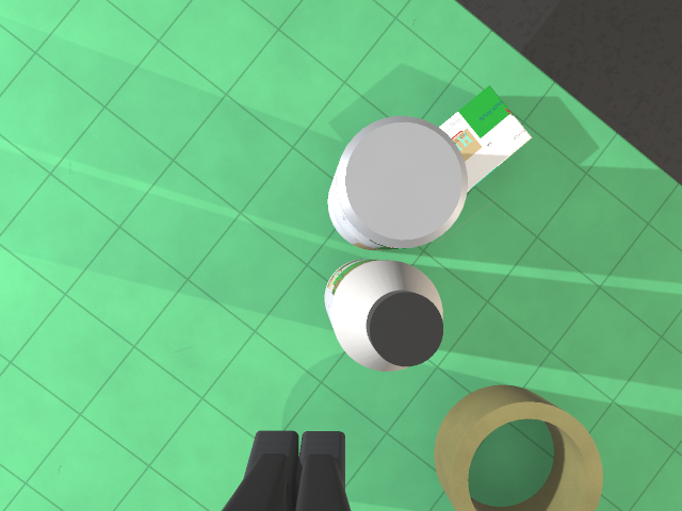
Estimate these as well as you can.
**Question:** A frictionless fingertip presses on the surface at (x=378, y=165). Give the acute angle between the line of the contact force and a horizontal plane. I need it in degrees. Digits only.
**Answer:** 90

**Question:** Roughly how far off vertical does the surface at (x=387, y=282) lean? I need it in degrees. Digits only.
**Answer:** 23

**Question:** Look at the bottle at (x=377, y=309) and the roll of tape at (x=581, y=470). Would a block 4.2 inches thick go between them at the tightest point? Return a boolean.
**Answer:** False

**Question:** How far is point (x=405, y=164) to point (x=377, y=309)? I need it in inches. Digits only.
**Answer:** 3.4

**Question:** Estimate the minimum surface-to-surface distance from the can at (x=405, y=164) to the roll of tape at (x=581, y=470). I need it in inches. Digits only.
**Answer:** 4.6

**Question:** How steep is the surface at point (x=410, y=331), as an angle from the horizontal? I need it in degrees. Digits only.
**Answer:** 0

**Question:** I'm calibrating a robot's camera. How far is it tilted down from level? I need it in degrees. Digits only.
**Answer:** 87

